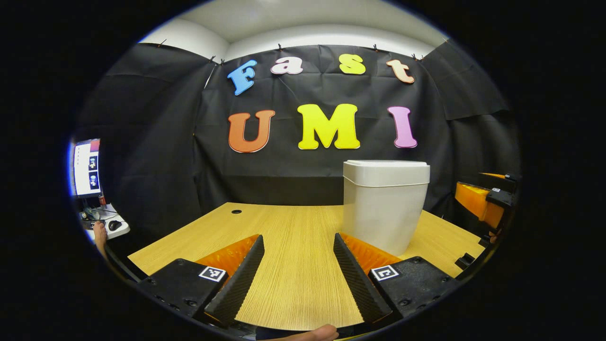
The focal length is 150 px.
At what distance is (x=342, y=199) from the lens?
0.757 meters

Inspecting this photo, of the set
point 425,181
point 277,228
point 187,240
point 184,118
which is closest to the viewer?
point 425,181

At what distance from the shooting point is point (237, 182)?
0.787m

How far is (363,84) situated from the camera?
0.734m

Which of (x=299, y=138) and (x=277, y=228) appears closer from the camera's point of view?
(x=277, y=228)

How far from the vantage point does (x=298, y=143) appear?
0.775 m

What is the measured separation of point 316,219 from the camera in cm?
60.2

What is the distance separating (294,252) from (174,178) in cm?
80.9

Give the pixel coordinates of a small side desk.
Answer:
(109,225)

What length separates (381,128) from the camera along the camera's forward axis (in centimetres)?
72.2

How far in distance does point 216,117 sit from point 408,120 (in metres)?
1.175

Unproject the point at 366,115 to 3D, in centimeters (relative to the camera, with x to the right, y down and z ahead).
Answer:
(36.8, -38.7, 73.9)

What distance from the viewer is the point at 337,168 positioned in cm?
75.6

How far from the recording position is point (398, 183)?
0.817 feet

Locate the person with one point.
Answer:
[314, 333]

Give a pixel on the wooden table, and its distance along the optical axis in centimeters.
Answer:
(293, 236), 47.1 centimeters

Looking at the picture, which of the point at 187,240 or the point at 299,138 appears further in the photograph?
the point at 299,138

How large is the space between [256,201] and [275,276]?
0.563 m

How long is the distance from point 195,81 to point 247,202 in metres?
1.054

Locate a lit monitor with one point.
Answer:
(88,166)

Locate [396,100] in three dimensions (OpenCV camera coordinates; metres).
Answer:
(0.591, -0.534, 0.688)

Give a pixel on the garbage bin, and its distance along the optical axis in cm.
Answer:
[384, 209], 26.4 cm
